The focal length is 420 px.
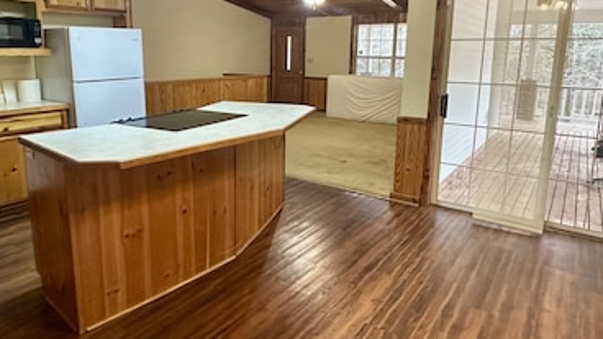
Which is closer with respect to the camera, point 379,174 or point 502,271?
point 502,271

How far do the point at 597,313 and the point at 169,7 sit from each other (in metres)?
6.74

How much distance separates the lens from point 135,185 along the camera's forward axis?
212cm

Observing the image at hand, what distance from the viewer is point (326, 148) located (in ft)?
19.9

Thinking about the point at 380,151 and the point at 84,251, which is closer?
the point at 84,251

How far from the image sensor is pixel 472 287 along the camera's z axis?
2722mm

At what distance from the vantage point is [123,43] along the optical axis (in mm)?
3876

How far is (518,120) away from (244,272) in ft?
8.26

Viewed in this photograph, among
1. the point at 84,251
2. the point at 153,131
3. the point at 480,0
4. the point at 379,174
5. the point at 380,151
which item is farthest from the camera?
the point at 380,151

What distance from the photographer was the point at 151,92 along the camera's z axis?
6159 mm

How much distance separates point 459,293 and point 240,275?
4.33 ft

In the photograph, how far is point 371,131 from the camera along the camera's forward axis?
23.8 ft

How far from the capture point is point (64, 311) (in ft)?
7.09

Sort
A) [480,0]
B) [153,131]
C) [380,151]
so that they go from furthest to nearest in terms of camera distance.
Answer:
[380,151] > [480,0] > [153,131]

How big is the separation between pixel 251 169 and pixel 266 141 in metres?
0.27

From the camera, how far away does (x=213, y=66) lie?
7965 mm

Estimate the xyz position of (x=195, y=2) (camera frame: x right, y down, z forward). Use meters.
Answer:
(-1.97, -3.09, 7.23)

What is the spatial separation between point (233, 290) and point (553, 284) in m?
1.97

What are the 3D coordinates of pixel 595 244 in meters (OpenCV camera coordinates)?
(2.17, 0.54, 3.38)

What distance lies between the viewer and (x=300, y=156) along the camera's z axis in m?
5.58

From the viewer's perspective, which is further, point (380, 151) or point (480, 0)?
point (380, 151)

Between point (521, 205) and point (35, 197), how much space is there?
3.60 meters

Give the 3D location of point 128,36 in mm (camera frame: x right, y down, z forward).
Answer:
(-1748, -1338, 3921)
